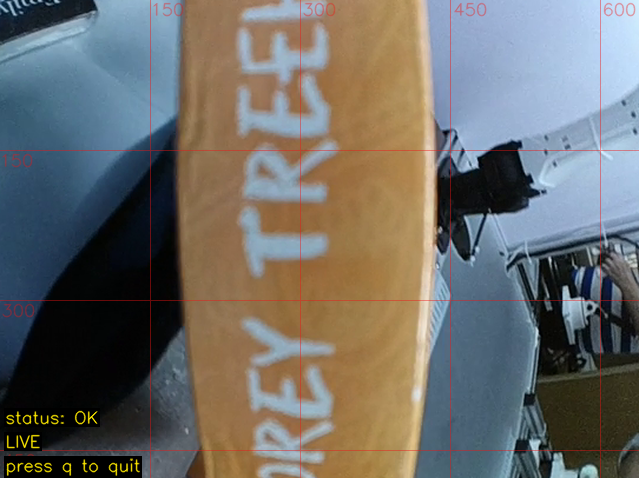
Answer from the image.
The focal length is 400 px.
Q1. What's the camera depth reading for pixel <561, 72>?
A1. 55.7 centimetres

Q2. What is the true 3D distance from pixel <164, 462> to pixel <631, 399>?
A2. 298.7 centimetres

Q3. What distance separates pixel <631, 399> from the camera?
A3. 196.4 centimetres

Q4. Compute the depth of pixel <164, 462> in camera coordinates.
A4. 19.0 centimetres

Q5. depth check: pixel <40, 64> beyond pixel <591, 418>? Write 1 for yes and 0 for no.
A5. 0

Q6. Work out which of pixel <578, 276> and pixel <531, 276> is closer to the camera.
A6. pixel <531, 276>

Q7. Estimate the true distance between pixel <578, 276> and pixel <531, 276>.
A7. 59.6 centimetres

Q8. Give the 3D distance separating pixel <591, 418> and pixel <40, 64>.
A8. 304.9 centimetres

